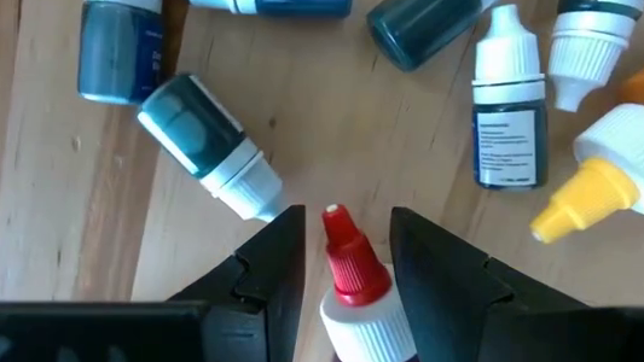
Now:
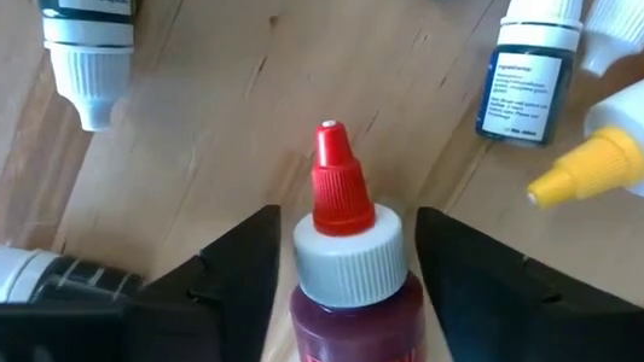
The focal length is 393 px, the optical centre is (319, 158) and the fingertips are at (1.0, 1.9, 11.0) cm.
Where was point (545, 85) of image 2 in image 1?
[525, 135]
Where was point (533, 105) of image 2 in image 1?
[519, 155]
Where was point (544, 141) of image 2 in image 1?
[538, 183]
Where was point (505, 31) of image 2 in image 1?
[478, 93]
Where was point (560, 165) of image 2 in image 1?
[554, 203]
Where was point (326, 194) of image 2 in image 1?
[341, 270]
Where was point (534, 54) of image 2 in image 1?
[508, 111]
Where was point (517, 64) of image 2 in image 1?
[496, 122]
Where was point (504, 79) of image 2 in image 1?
[488, 135]
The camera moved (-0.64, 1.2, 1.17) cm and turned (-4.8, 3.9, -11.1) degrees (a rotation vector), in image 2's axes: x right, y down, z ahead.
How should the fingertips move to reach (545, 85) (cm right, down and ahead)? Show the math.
Same point in image 1: (525, 135)
Lens distortion: small
With the camera's turn undone = (525, 135) rotated by (4.8, -3.9, 11.1) degrees = (497, 140)
Shift in y = 140 - 85 = 55 px
Pixels from centre = 140 - 158 = -18 px
Depth = (focal length * move down - pixels from centre * move ahead) / shift = (393 * 1.2 - (-18) * 1.17) / 55 = (471.6 - (-21.06)) / 55 = 492.66 / 55 = 9.0 cm
Right of the camera = (x - centre x) * depth / focal length = (545 - 319) * 9.0 / 393 = 5.2 cm
Down from the camera = (y - centre y) * depth / focal length = (85 - 158) * 9.0 / 393 = -1.7 cm
Offset = (right, down, depth) - fingertips = (5.2, -1.7, 9.0) - (1.0, 1.9, 11.0) = (4.2, -3.6, -2.0) cm
Between the fingers? no
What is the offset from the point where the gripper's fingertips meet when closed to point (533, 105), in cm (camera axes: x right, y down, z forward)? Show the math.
Same point in image 1: (519, 155)
Lens distortion: small
With the camera's turn undone = (519, 155) rotated by (4.8, -3.9, 11.1) degrees = (487, 158)
Shift in y = 158 - 105 = 53 px
Pixels from centre = 158 - 158 = 0 px
Depth = (focal length * move down - pixels from centre * move ahead) / shift = (393 * 1.2 - 0 * 1.17) / 53 = (471.6 - 0) / 53 = 471.6 / 53 = 8.9 cm
Right of the camera = (x - centre x) * depth / focal length = (533 - 319) * 8.9 / 393 = 4.8 cm
Down from the camera = (y - centre y) * depth / focal length = (105 - 158) * 8.9 / 393 = -1.2 cm
Offset = (right, down, depth) - fingertips = (4.8, -1.2, 8.9) - (1.0, 1.9, 11.0) = (3.8, -3.1, -2.1) cm
Between the fingers? no
